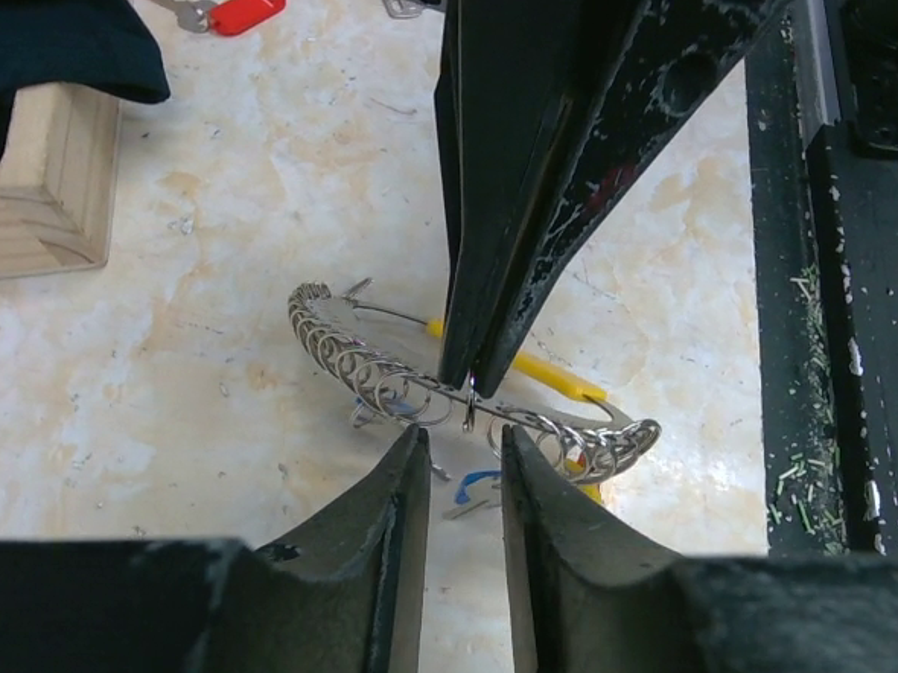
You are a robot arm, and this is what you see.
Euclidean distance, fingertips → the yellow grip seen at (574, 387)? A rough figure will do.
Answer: About 98 millimeters straight-line.
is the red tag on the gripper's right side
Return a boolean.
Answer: False
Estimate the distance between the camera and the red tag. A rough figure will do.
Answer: Somewhere near 327 millimeters.
